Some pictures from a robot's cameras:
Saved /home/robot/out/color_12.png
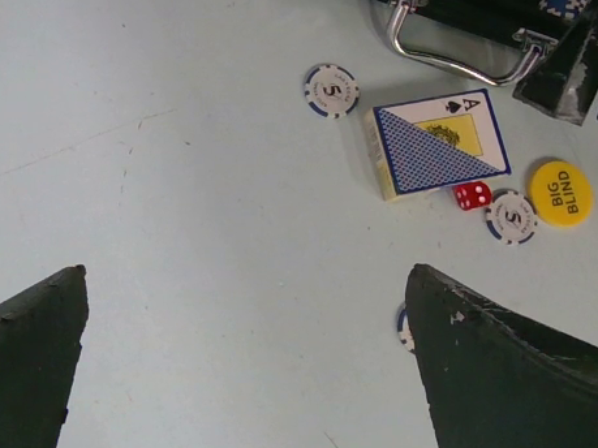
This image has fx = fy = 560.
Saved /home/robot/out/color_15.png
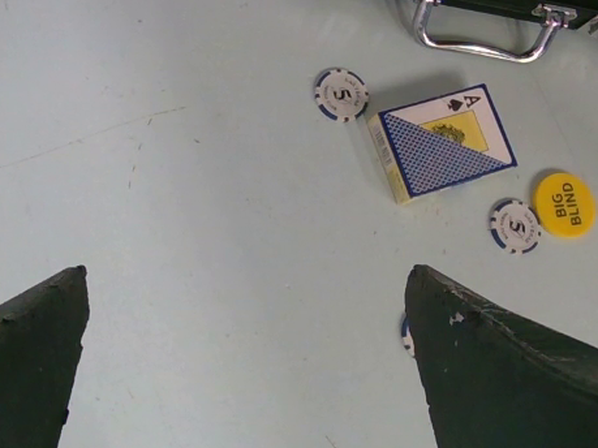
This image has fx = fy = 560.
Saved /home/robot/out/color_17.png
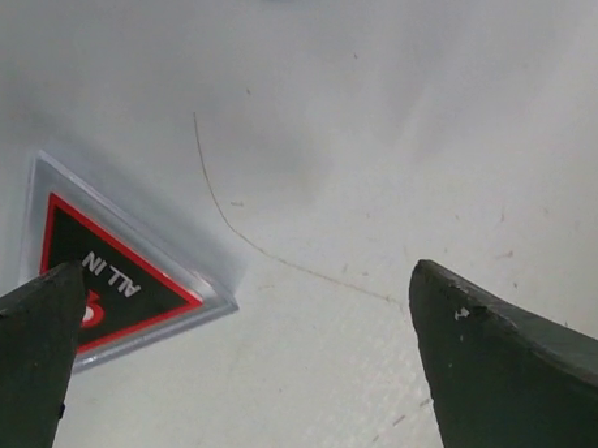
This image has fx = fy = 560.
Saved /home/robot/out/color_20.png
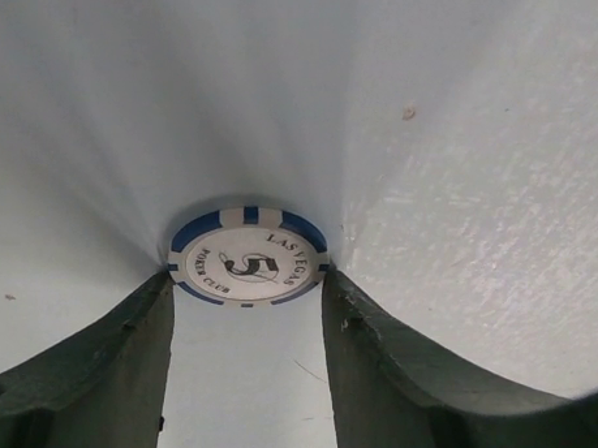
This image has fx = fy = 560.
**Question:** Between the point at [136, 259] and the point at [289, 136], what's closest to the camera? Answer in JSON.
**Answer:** {"result": "point at [289, 136]"}

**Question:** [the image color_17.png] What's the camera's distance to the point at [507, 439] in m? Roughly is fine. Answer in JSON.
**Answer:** {"result_m": 0.10}

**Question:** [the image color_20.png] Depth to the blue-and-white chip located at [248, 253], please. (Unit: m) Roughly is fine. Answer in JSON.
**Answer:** {"result_m": 0.13}

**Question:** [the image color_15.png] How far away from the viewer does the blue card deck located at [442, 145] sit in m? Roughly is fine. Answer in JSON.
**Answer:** {"result_m": 0.40}

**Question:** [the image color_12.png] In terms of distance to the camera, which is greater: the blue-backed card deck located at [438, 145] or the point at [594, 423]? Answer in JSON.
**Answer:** {"result": "blue-backed card deck located at [438, 145]"}

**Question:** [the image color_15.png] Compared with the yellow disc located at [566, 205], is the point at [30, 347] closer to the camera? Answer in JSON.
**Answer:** {"result": true}

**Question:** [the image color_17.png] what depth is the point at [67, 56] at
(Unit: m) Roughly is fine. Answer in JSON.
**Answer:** {"result_m": 0.14}

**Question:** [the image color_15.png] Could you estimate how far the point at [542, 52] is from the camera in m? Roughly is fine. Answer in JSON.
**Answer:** {"result_m": 0.45}

